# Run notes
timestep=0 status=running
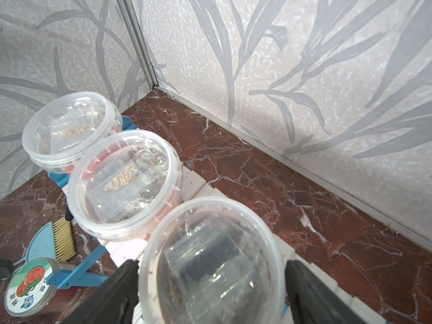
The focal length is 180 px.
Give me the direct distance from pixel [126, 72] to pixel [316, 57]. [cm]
approx. 63.0 cm

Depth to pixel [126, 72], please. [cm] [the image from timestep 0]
approx. 67.2 cm

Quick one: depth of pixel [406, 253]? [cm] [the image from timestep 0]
approx. 38.4 cm

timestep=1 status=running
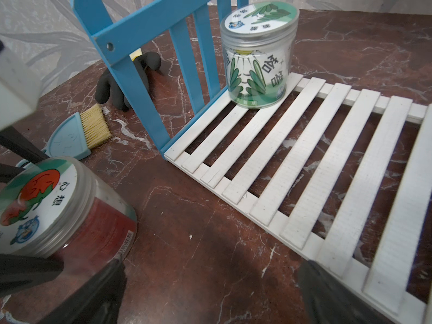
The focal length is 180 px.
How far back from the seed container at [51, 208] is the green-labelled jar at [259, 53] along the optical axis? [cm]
approx. 6.5 cm

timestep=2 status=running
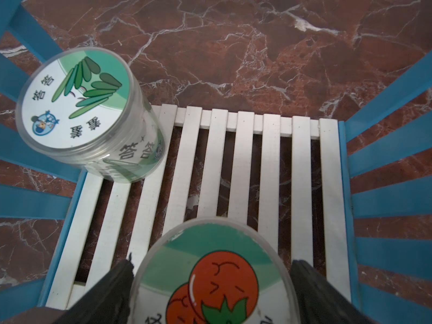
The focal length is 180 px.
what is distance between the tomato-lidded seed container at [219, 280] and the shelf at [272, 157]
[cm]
approx. 13.9 cm

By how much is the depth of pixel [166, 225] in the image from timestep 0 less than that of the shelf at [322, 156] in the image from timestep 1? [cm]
9.7 cm

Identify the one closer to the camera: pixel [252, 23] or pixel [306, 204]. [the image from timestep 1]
pixel [306, 204]

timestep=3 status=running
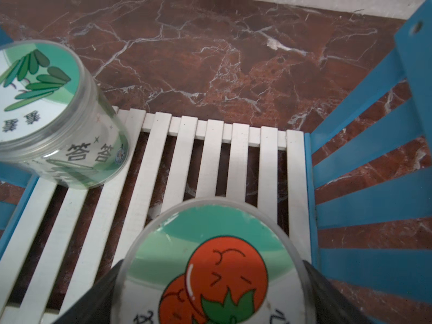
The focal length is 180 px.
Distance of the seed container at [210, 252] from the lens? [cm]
approx. 7.3 cm

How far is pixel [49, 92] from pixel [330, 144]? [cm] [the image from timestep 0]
approx. 78.4 cm

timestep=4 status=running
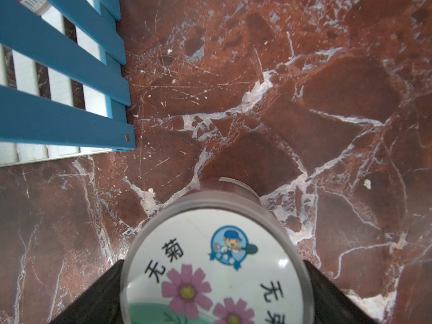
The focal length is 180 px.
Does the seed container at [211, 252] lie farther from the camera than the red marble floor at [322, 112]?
nope

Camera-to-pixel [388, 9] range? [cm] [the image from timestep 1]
approx. 38.4 cm

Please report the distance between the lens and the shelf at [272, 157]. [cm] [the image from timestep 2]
approx. 19.9 cm

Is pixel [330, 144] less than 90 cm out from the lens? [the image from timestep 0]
yep

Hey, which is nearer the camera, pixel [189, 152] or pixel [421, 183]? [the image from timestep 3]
pixel [421, 183]

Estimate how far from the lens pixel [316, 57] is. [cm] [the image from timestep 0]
approx. 33.7 cm

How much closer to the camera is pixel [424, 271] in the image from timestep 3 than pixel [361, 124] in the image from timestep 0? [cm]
27.4 cm

